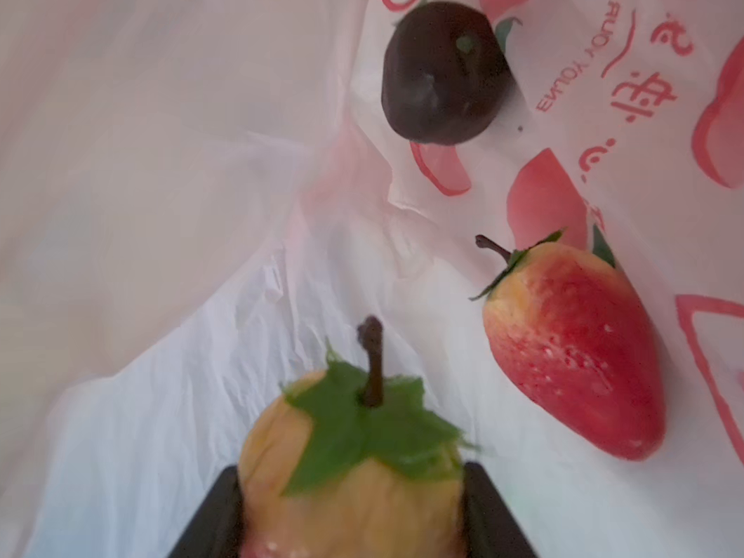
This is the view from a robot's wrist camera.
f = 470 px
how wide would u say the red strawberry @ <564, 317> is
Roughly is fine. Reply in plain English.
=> Around 6 centimetres across.
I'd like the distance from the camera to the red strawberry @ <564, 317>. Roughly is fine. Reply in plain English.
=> About 17 centimetres from the camera.
